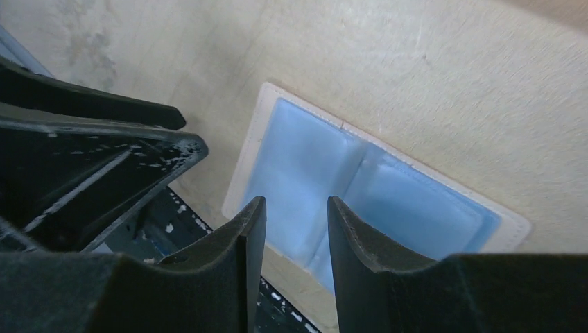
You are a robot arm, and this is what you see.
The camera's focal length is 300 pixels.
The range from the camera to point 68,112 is 16.3 centimeters.
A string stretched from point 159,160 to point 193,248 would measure 7.5 centimeters.
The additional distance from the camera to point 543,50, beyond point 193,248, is 3.6 centimeters.
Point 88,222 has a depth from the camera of 13.4 centimeters.
